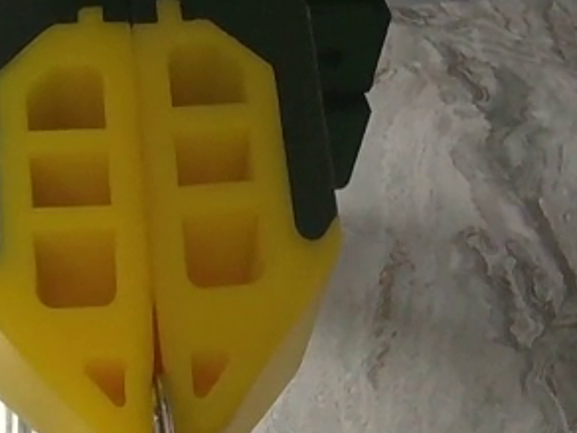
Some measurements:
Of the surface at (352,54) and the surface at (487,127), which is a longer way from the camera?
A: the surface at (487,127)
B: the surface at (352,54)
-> A
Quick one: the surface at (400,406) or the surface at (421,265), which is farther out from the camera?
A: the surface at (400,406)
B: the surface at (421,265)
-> B
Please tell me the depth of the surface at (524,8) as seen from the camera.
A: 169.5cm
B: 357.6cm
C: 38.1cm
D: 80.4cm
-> D
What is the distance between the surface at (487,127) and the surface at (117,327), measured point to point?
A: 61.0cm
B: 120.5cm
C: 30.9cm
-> A
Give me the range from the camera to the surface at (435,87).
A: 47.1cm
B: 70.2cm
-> B
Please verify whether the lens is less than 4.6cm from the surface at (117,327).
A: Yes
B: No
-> B
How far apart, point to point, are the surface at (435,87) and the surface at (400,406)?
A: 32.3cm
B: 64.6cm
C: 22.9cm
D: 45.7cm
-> A
